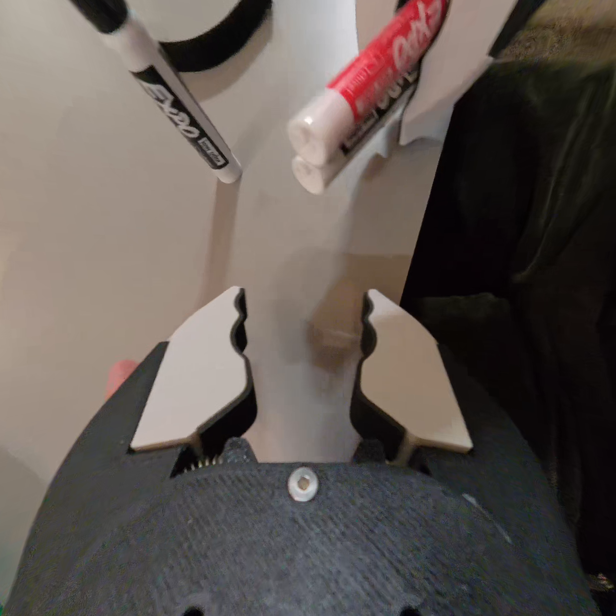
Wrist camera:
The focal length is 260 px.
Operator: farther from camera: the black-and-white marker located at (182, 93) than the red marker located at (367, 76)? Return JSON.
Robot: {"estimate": true}
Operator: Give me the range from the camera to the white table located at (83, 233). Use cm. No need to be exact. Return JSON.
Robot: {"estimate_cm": 21}
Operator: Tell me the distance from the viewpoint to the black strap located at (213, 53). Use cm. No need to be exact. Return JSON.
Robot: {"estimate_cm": 19}
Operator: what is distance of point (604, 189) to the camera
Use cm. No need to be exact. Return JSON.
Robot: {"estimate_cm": 20}
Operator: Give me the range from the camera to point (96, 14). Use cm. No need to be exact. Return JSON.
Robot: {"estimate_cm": 9}
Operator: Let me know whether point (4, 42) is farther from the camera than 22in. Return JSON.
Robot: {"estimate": false}
